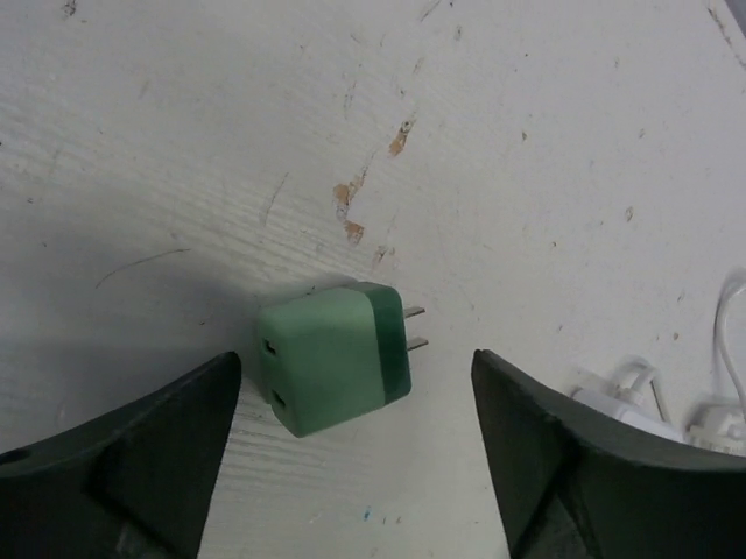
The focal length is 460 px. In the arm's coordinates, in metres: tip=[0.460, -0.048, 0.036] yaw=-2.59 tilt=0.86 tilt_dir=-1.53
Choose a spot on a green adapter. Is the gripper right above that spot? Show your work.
Green adapter: at (335, 346)
Going straight down, the gripper lands at: (355, 358)
Gap right in the picture ≈ -0.009 m
Gap up in the picture ≈ 0.006 m
Picture right, in the arm's axes = (cos(yaw), sin(yaw)) = (cos(-2.59), sin(-2.59)) = (-0.852, -0.524)
Picture up, in the arm's axes = (-sin(yaw), cos(yaw)) = (0.524, -0.852)
Move = gap right × picture right + gap up × picture up = -0.009 × (-0.852, -0.524) + 0.006 × (0.524, -0.852) = (0.011, 0.000) m
Target = tip + move = (0.460, -0.048) + (0.011, 0.000) = (0.471, -0.048) m
Distance to move = √(0.011² + 0.000²) = 0.011 m
Lined up (within 0.02 m)? 0.011 < 0.02, so yes
